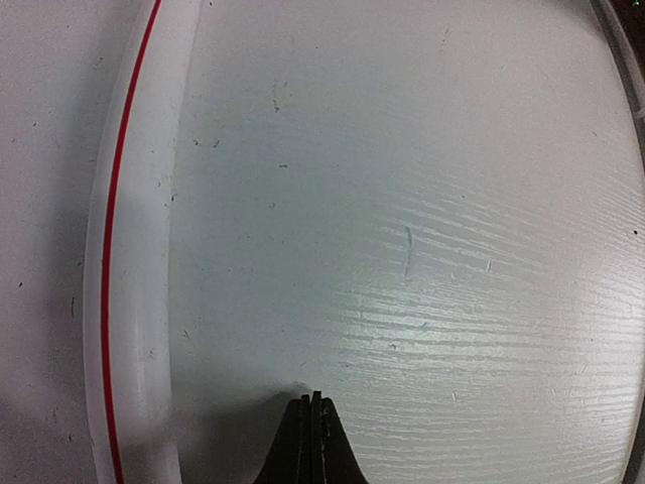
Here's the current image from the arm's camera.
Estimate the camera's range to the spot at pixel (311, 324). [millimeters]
103 millimeters

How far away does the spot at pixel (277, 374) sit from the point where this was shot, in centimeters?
9.8 centimeters

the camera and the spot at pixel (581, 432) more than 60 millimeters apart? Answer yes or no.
yes

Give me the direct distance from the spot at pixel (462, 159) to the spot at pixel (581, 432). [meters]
0.129 meters

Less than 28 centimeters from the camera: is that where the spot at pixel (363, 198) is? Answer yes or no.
yes

